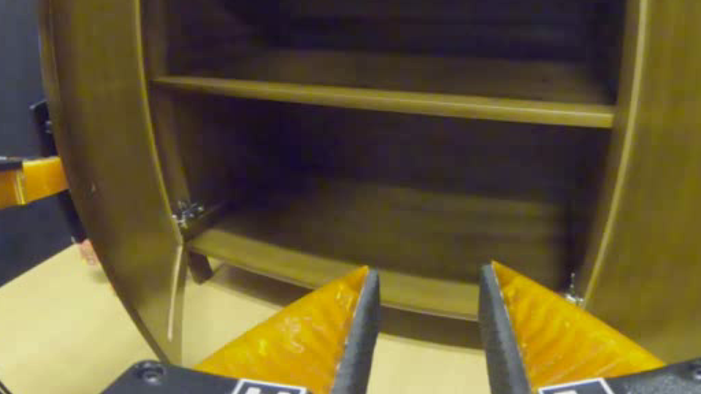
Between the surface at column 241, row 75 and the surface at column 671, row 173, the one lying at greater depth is the surface at column 241, row 75.
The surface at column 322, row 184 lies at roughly 839 mm from the camera.
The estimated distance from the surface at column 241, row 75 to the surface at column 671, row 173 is 465 mm.
